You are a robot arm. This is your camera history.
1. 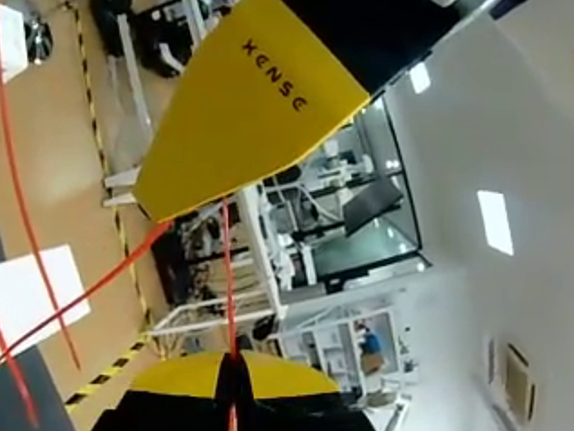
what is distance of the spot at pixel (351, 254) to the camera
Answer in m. 6.02 m
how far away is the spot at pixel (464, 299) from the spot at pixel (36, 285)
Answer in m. 4.92 m
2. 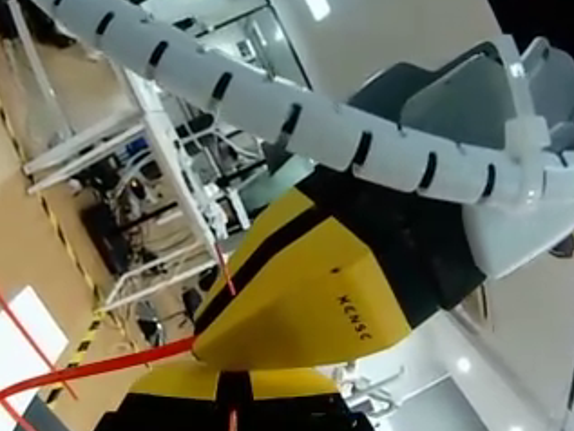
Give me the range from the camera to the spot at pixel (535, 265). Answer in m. 2.37 m
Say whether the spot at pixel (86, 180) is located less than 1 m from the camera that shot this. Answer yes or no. No
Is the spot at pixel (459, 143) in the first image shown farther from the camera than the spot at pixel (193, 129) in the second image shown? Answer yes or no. Yes
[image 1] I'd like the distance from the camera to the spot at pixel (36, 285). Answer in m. 0.23 m
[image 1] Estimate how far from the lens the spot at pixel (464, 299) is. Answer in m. 4.38 m
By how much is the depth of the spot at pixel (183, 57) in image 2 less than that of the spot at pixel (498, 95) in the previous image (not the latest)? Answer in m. 2.58 m
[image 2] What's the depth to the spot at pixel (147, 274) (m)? 2.57 m
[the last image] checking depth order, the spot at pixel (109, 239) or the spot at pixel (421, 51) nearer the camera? The spot at pixel (109, 239)
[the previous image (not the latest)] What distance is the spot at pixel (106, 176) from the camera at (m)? 1.87 m
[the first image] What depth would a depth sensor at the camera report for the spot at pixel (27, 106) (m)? 1.33 m
